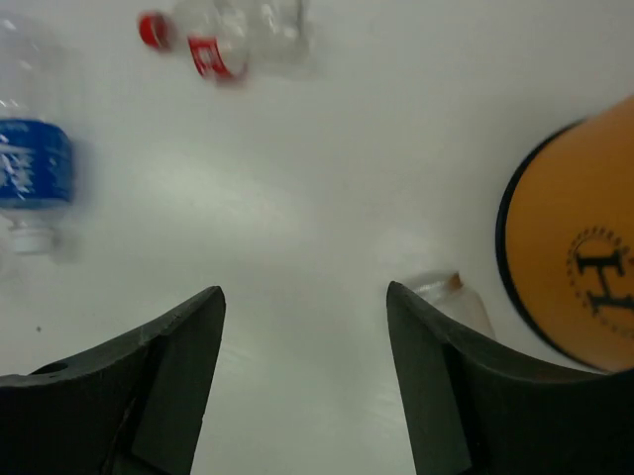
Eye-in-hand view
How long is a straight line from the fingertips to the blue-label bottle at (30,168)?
319 mm

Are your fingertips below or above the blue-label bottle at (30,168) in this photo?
Below

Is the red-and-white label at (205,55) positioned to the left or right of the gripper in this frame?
Left

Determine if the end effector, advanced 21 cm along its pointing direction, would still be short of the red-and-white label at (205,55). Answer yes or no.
Yes

